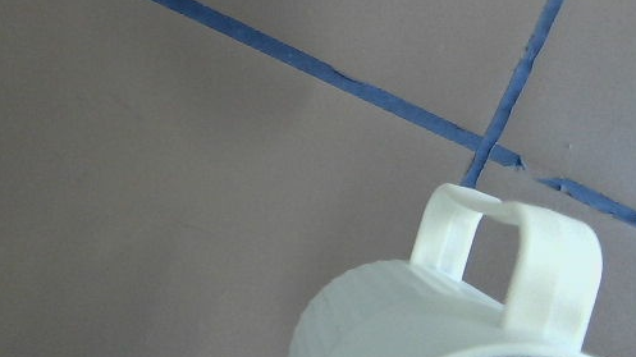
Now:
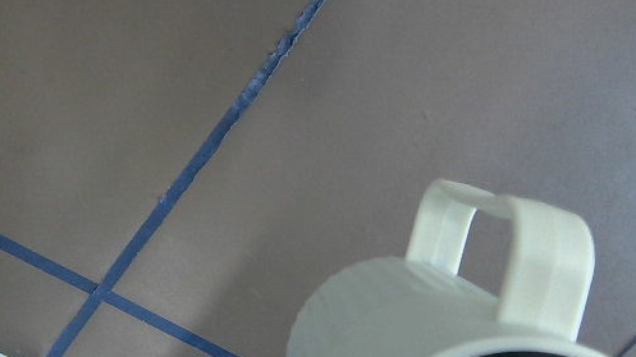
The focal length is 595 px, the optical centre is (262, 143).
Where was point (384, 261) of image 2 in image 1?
moved
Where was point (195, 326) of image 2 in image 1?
out of view
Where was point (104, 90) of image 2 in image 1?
out of view
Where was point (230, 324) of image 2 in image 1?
out of view
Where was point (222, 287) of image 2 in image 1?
out of view
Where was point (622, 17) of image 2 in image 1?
out of view
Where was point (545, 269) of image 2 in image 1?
moved
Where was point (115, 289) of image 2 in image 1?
out of view
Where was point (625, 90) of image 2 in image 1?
out of view
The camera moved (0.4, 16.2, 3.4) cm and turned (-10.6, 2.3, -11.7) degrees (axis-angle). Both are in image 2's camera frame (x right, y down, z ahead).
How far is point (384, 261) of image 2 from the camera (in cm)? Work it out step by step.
Same point in image 1: it moved, so can't triangulate
Depth by eye ≈ 21.7 cm
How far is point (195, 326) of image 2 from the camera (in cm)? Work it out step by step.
Same point in image 1: out of view, so can't triangulate
Depth by eye ≈ 43.3 cm
